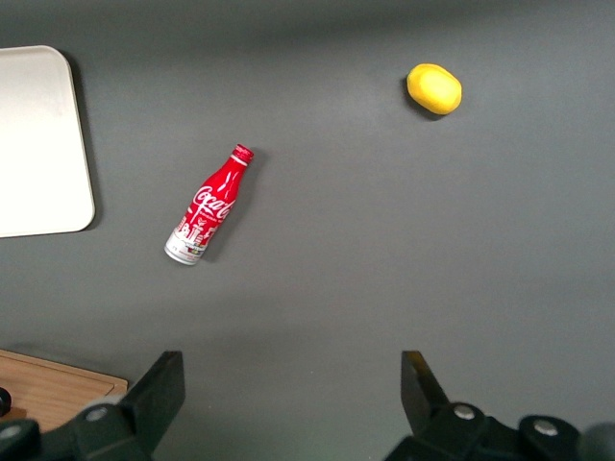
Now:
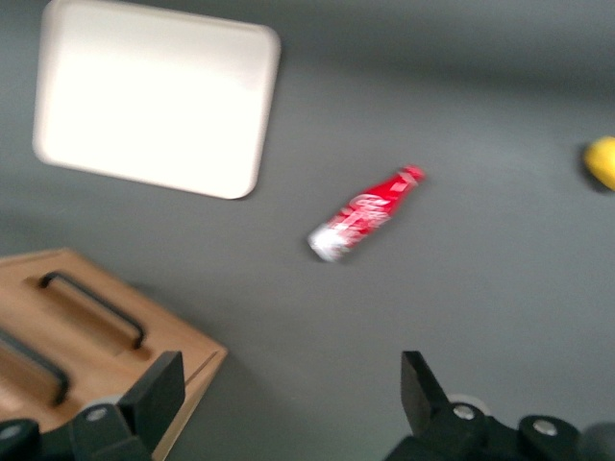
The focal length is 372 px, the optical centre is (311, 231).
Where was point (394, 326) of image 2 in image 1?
[281, 307]
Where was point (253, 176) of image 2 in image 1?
[93, 200]
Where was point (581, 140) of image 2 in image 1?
[400, 74]
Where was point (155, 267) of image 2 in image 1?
[27, 321]
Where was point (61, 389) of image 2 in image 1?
out of view
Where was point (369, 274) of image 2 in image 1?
[239, 264]
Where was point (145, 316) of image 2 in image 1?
[25, 375]
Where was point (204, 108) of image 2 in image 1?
[18, 146]
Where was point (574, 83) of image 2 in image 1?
[373, 19]
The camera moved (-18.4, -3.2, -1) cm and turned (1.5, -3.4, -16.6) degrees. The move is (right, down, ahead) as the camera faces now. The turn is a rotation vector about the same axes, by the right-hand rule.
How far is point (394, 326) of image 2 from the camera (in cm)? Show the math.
Match in image 1: (281, 307)
Lens distortion: small
With the camera's turn undone = (281, 307) rotated by (-1.5, 3.4, 16.6) degrees = (281, 308)
Disparity in x = 281 - 394 = -113 px
Pixels from centre = 281 - 311 = -30 px
Depth = (focal length · move right - pixels from centre · move ahead) / disparity = (372 · (-18.4) - (-30) · (-1)) / (-113) = (-6844.8 - 30) / (-113) = -6874.8 / (-113) = 60.8 cm
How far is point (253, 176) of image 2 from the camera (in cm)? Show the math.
Match in image 1: (93, 200)
Lens distortion: small
With the camera's turn undone = (93, 200) rotated by (-1.5, 3.4, 16.6) degrees = (138, 155)
Disparity in x = 138 - 253 = -115 px
Pixels from centre = 138 - 311 = -173 px
Depth = (focal length · move right - pixels from centre · move ahead) / disparity = (372 · (-18.4) - (-173) · (-1)) / (-115) = (-6844.8 - 173) / (-115) = -7017.8 / (-115) = 61.0 cm
